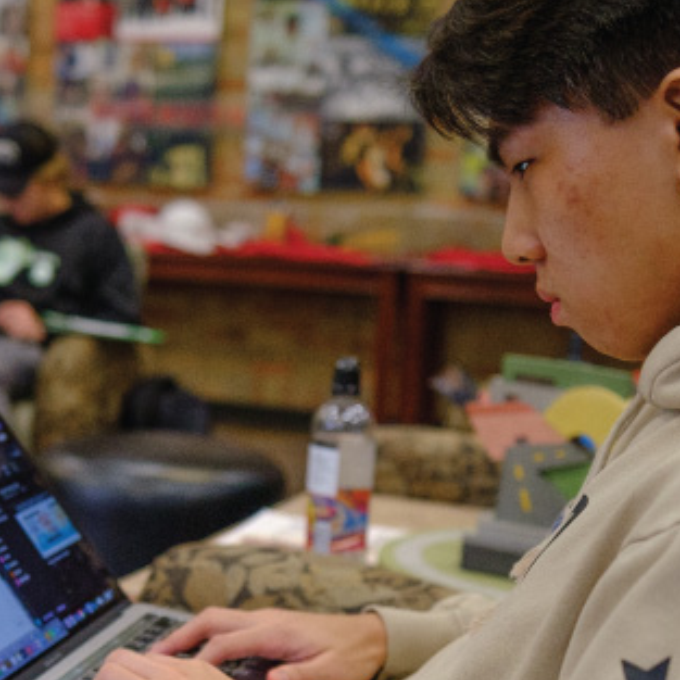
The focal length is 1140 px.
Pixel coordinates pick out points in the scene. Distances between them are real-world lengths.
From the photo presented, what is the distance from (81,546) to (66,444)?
1.59 metres

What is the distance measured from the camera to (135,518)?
247 centimetres

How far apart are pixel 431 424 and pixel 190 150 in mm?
1893

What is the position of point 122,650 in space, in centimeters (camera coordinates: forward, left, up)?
(96, 18, -26)

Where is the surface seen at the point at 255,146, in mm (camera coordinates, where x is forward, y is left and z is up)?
(5439, 383, 889)

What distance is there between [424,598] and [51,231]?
2.97 metres

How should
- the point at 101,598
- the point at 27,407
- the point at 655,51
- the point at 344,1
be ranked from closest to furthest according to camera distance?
the point at 655,51 < the point at 101,598 < the point at 27,407 < the point at 344,1

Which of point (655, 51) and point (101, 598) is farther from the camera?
point (101, 598)

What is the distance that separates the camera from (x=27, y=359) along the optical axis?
11.6 ft

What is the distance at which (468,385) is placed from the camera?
183cm

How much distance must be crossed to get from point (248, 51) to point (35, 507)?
4510 millimetres

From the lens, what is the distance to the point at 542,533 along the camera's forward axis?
5.14ft

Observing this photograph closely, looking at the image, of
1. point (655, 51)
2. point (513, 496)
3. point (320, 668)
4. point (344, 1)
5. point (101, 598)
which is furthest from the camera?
point (344, 1)

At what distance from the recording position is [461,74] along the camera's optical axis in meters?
0.78

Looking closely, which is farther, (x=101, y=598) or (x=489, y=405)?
(x=489, y=405)

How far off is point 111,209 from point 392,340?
1.75m

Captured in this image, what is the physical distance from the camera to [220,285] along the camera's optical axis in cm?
542

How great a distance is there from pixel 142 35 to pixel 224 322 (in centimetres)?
140

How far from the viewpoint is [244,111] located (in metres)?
5.50

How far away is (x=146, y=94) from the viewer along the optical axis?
5637 millimetres

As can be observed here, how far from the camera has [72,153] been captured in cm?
584

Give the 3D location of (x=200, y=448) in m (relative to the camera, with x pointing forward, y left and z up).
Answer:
(2.79, 0.33, -0.27)

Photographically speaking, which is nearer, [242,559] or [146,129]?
[242,559]
